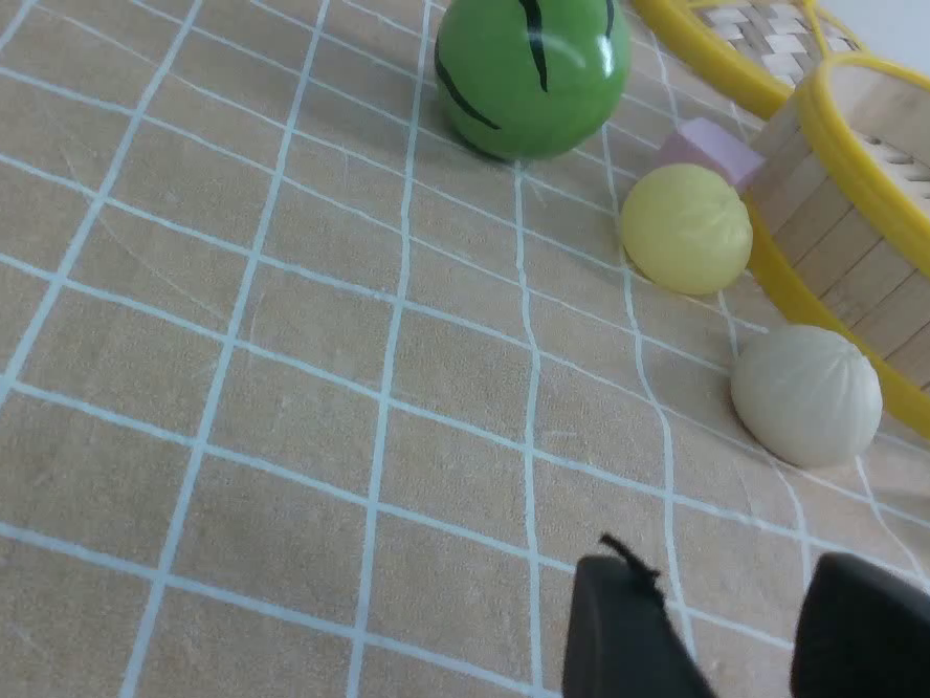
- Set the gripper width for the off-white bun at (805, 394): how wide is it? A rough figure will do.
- I'd say 5 cm.
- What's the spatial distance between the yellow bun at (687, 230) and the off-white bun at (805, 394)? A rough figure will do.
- 8 cm or so.
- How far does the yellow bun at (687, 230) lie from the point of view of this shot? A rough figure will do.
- It's about 36 cm away.
